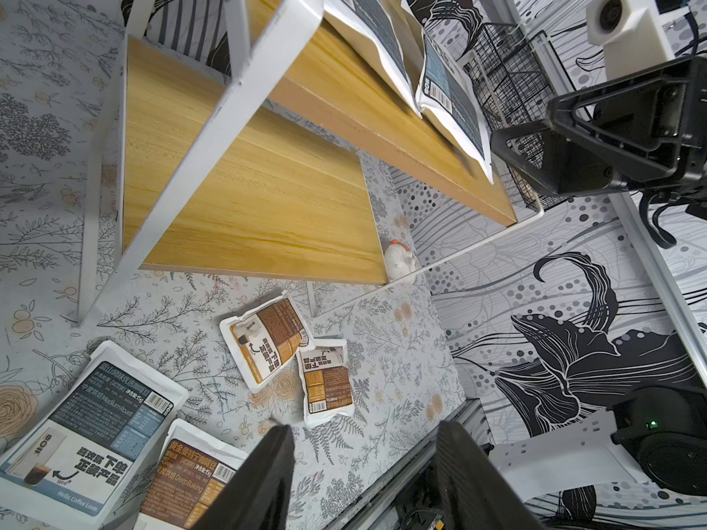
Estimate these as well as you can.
> How far does the arm still need to advance before the fingertips are even with the brown pouch @ column 193, row 482?
109 millimeters
> Whether the floor blue-grey pouch @ column 83, row 426 is to the gripper's right. Write 1 for yes and 0 for no.
0
> Suppose you drive the end effector forward by 70 millimeters. Would you still come up short of the floor blue-grey pouch @ column 83, row 426? Write 1 for yes and 0 for no.
1
> The brown pouch @ column 193, row 482 is the target. How far do I shift sideways and vertically to align?
left by 165 millimeters / down by 220 millimeters
